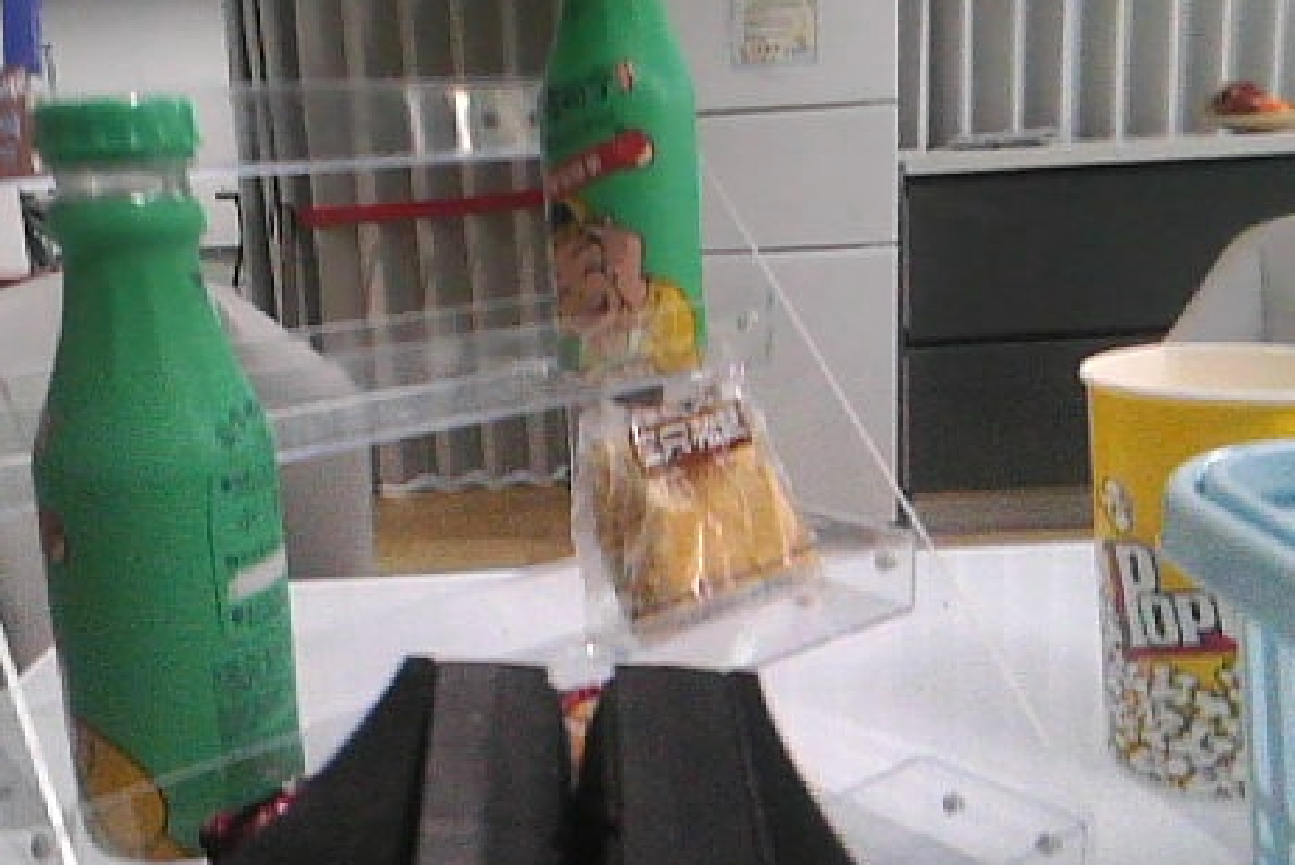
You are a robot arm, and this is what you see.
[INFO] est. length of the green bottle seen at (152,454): 8.0 inches
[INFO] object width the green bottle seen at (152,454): 2.4 inches
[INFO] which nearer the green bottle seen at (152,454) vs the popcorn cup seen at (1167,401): the green bottle
